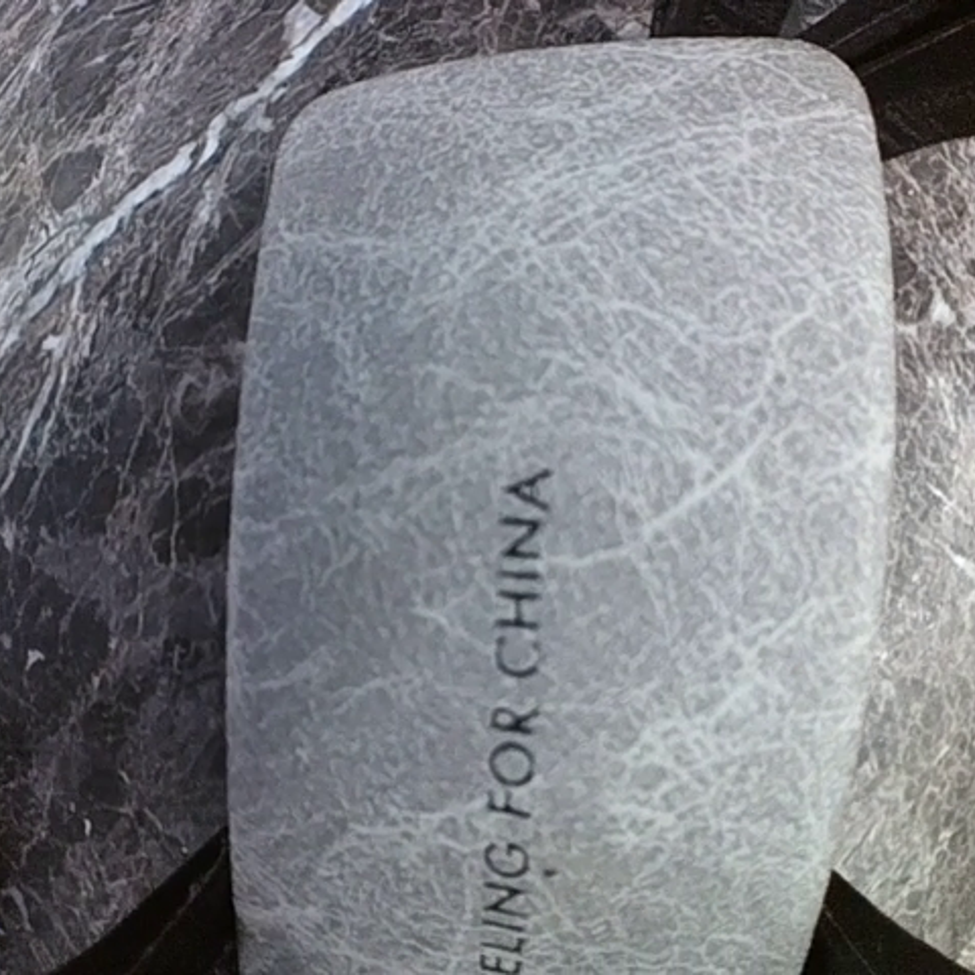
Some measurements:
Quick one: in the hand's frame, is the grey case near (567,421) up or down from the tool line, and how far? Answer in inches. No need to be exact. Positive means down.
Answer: -3
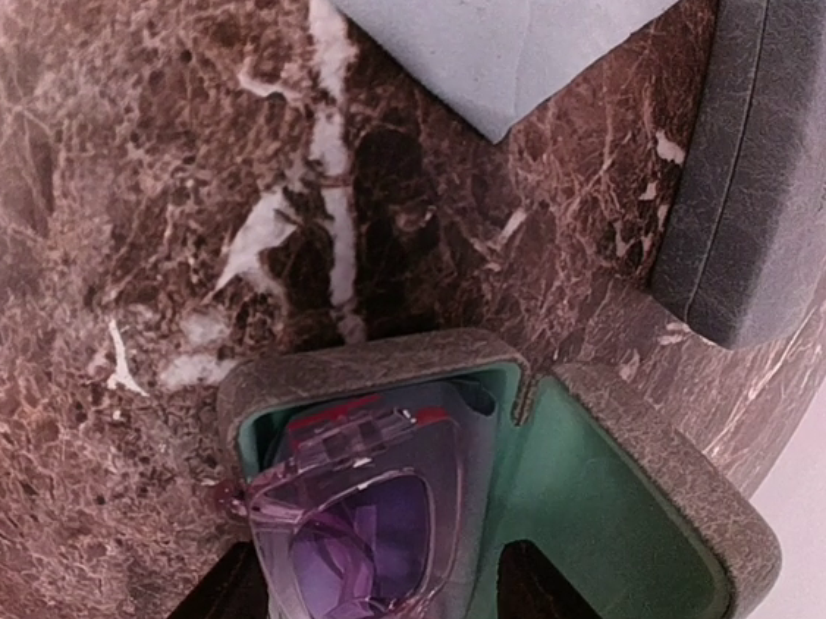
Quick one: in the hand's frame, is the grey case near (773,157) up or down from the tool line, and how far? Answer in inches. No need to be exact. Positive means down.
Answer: -3
